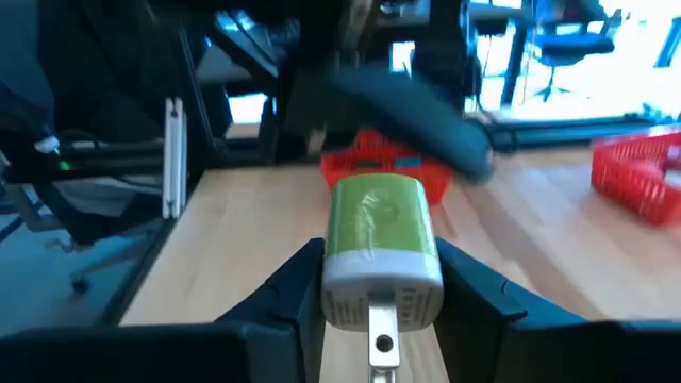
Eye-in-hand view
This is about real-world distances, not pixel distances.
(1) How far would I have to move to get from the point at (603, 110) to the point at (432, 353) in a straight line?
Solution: 59.4 cm
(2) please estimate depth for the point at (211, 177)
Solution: 49.0 cm
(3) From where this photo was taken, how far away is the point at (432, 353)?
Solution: 25.9 cm
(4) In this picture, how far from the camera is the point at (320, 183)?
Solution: 46.5 cm
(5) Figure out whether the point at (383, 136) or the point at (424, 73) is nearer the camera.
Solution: The point at (383, 136)
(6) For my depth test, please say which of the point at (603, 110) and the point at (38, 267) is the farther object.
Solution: The point at (38, 267)
